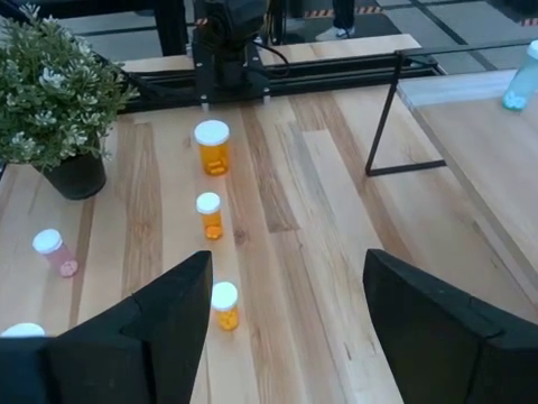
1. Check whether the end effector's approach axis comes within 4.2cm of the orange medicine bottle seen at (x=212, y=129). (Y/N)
N
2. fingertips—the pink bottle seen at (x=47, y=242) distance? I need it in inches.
13.9in
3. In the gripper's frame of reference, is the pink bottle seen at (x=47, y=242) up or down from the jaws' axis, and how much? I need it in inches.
down by 4.5in
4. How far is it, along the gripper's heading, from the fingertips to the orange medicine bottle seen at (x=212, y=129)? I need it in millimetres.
392mm
